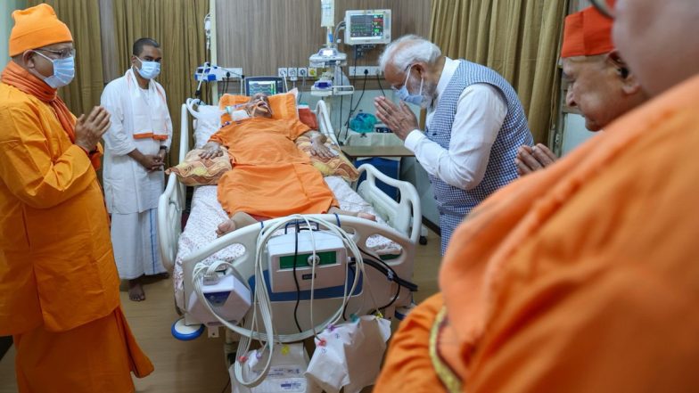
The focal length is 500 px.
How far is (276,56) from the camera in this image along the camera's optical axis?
4.64 metres

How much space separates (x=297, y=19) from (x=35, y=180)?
10.9ft

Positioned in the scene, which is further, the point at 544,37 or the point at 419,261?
the point at 419,261

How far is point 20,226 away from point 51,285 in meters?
0.25

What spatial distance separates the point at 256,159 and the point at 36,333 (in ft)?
5.25

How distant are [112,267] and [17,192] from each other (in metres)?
0.50

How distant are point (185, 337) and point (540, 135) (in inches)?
87.1

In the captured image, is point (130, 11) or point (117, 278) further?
point (130, 11)

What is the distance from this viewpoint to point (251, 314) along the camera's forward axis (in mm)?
1904

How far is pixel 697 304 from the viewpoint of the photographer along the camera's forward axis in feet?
0.90

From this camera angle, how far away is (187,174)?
2975mm

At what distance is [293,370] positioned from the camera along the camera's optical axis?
72.9 inches

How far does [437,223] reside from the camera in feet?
15.6

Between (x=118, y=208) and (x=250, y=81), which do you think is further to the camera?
(x=250, y=81)

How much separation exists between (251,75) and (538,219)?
456cm

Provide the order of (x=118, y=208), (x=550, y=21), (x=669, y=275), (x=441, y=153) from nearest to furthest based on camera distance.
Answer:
(x=669, y=275)
(x=441, y=153)
(x=550, y=21)
(x=118, y=208)

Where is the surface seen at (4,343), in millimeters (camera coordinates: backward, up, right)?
(-2711, -797, -1871)

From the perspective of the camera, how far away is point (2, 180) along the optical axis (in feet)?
6.10

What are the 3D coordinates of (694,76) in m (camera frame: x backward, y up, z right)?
(-0.37, 0.09, 0.26)

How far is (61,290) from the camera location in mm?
1954

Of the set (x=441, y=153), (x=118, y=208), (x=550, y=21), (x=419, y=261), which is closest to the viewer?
(x=441, y=153)

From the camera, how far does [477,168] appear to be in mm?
1808

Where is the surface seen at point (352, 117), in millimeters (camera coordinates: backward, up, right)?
(-5004, 793, 31)
